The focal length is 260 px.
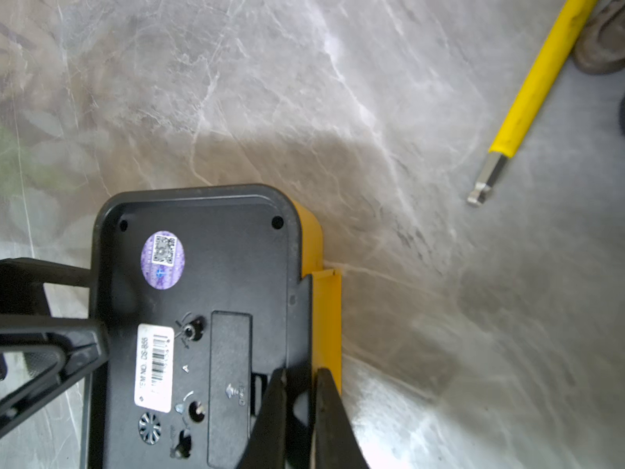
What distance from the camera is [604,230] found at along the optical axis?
9.7cm

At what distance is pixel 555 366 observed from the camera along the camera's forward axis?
100 mm

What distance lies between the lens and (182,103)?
0.170m

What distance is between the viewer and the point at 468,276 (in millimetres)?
110

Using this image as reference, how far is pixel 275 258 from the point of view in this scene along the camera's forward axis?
3.81 inches

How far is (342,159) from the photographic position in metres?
0.131

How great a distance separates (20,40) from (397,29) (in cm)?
38.0

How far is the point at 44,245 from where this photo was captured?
0.719 ft

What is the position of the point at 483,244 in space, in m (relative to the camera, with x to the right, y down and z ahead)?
(0.068, 0.004, 0.109)

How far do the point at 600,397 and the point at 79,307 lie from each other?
300 mm

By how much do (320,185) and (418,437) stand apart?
0.367 ft

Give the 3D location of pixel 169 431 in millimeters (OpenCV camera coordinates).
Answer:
(-58, 74, 103)

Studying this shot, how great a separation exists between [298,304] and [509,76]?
0.385 ft

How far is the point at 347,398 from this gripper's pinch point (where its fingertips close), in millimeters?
41

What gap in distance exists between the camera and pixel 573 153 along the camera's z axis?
0.331 ft

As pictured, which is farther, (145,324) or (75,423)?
(75,423)

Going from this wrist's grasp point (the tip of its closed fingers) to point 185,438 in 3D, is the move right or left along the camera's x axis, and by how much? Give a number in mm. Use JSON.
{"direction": "left", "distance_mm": 46}

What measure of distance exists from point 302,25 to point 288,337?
0.148m

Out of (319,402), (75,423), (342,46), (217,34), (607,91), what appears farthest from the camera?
(75,423)

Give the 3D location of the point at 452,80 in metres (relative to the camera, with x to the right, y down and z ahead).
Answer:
(0.059, -0.061, 0.116)

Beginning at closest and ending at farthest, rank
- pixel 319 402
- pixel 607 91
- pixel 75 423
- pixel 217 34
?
pixel 319 402, pixel 607 91, pixel 217 34, pixel 75 423

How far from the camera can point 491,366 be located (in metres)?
0.106

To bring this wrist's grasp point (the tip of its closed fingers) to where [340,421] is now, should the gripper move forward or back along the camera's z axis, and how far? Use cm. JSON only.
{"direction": "back", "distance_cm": 2.5}

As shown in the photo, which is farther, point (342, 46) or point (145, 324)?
point (342, 46)

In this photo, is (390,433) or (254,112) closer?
(390,433)

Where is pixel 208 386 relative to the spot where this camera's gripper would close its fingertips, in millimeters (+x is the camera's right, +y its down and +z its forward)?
(-36, 5, 5)

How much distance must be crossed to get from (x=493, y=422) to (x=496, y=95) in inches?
4.70
